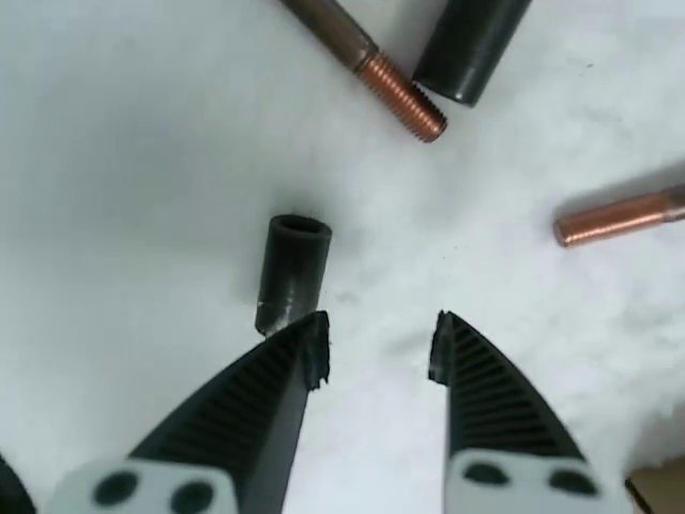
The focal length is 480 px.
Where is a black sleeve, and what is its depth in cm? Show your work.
Location: (291, 273)
Endpoints: (261, 272), (321, 282)
Apparent size = √((321 − 261)² + (282 − 272)²) = 61 px
Physical size ≈ 1.7 cm
Distance = focal length × physical size ÷ apparent size = 480 × 1.7 ÷ 61 = 13.4 cm
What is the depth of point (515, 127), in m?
0.136
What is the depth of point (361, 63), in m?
0.121
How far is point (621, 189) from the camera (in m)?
0.143
